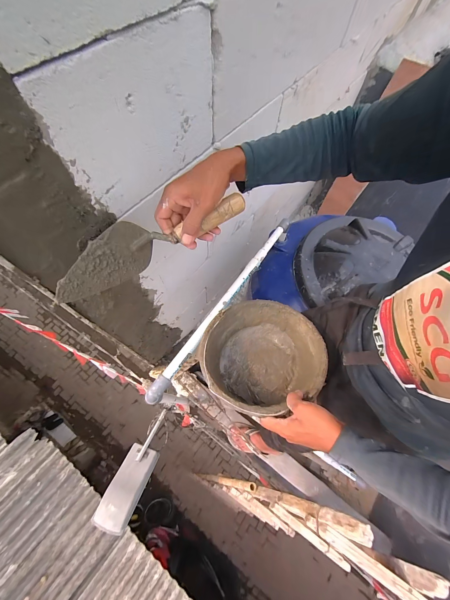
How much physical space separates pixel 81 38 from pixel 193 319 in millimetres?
1017

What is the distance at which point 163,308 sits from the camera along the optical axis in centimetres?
81.1

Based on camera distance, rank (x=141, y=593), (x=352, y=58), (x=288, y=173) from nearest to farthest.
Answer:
(x=288, y=173) → (x=352, y=58) → (x=141, y=593)

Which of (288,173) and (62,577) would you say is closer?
(288,173)

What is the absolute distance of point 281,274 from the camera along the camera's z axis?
2.580 feet

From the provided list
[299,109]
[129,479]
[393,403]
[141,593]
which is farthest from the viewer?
[141,593]

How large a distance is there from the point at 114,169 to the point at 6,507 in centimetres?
234.0

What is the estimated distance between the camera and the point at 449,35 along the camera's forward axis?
1.19 m

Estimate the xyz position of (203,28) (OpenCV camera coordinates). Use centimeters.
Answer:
(-3.1, -38.0, 33.1)

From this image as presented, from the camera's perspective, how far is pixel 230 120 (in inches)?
19.25

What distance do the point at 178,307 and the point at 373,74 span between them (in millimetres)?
1320

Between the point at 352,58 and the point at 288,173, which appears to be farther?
the point at 352,58

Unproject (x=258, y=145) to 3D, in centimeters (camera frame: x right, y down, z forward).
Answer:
(4.8, -22.6, 34.6)

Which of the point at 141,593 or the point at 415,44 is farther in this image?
the point at 141,593

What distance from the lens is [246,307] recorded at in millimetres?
568

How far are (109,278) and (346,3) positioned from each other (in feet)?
2.78

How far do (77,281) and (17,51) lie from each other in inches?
9.13

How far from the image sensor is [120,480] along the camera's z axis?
1.02 m

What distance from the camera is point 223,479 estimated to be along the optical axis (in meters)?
2.09

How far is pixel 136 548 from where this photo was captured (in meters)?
1.58

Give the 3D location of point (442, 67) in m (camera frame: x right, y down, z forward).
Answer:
(0.210, -0.225, 0.229)

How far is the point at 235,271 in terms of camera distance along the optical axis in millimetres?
1267

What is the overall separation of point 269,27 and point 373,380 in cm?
67.5
